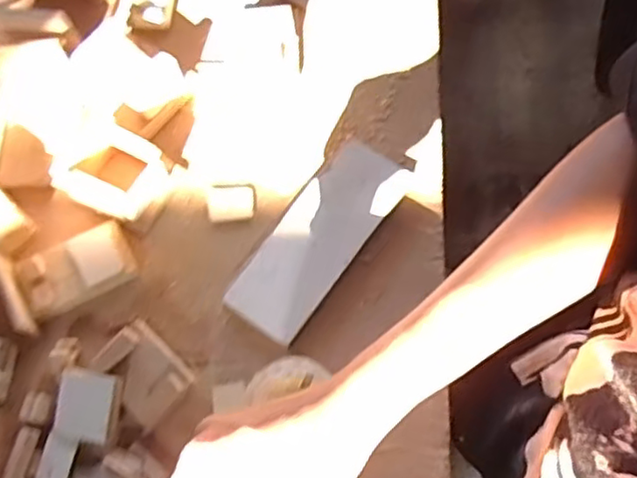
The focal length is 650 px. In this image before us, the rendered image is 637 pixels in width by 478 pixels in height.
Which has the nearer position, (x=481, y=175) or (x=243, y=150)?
(x=243, y=150)

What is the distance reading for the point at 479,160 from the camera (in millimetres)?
1401

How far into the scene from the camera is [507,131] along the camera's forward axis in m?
1.583

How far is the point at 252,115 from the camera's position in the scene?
617 millimetres

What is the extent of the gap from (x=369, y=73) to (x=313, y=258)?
205mm

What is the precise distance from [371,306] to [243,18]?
31.4 cm

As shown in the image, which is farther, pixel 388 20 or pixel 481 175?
pixel 481 175

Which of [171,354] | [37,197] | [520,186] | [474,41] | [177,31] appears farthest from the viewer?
[474,41]

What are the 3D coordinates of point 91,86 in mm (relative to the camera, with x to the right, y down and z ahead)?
(-208, -140, 593)

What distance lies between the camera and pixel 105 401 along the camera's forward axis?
0.506 m

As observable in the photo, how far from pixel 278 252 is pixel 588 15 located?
139.2 cm

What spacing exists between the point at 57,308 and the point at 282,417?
0.307 metres

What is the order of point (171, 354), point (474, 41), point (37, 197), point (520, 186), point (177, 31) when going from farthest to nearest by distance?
1. point (474, 41)
2. point (520, 186)
3. point (177, 31)
4. point (37, 197)
5. point (171, 354)

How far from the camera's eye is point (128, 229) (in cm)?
56.7

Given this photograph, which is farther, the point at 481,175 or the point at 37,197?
the point at 481,175

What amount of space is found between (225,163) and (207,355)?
0.178m

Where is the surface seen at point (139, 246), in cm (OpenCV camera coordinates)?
(-15.7, 0.7, 56.8)

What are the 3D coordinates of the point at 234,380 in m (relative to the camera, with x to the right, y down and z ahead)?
(-0.068, 0.115, 0.527)

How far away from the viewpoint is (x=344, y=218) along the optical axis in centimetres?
56.2

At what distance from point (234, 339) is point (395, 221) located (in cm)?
17.1

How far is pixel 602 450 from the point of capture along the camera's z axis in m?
0.283

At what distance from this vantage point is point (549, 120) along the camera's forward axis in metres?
1.578

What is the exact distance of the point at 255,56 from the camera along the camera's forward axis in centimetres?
62.9
